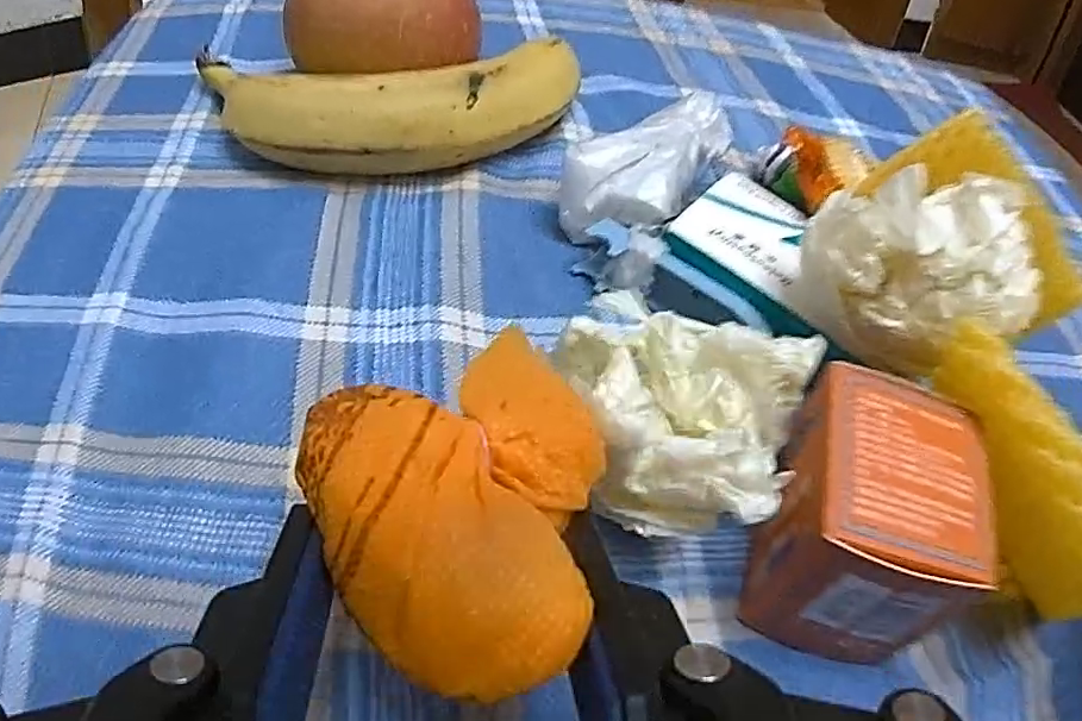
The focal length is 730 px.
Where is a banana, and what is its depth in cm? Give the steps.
Location: (421, 119)
Edges: (388, 72), (393, 173)
Apparent size = √((393 − 388)² + (173 − 72)²) = 101 px
Real size ≈ 3.4 cm
Depth = focal length × real size ÷ apparent size = 730 × 3.4 ÷ 101 = 24.6 cm
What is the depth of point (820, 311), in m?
0.172
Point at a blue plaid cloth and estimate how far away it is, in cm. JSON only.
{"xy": [77, 452], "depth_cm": 16.6}
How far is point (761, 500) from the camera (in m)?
0.136
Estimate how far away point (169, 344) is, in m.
0.193
